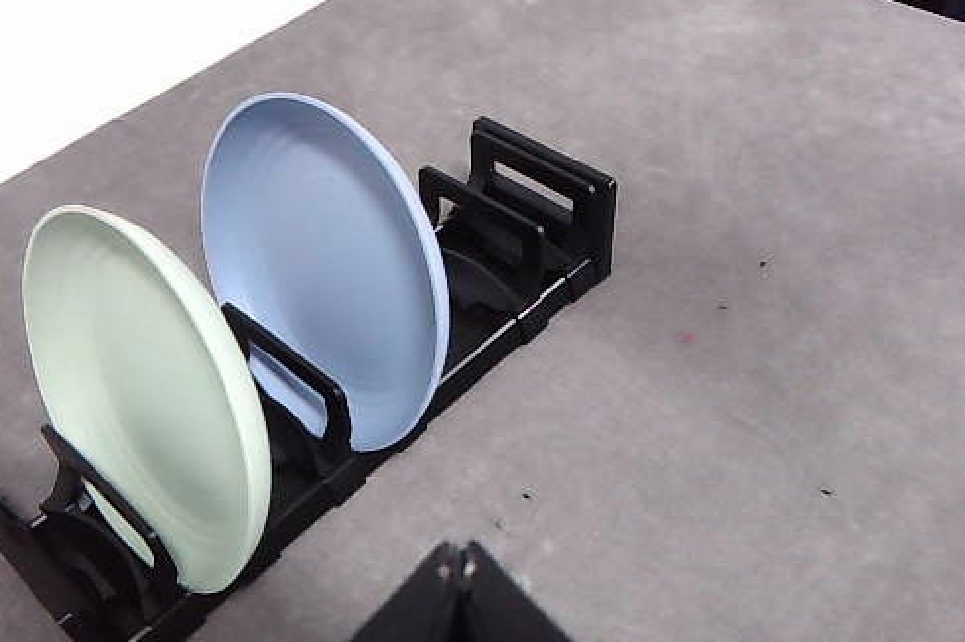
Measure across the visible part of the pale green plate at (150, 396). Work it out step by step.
Actual size ≈ 19.0 cm
Edges: (40, 223), (248, 555)
Apparent size = √((248 - 40)² + (555 - 223)²) = 392 px
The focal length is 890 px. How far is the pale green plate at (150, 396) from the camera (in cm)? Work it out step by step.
Depth = focal length · actual size / apparent size = 890 · 19.0 / 392 = 43.1 cm
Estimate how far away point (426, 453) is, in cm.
53.1
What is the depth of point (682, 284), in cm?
60.2
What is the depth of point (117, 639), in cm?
43.4
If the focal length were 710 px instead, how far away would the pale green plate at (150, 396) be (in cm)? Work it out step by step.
Depth = focal length · actual size / apparent size = 710 · 19.0 / 392 = 34.4 cm
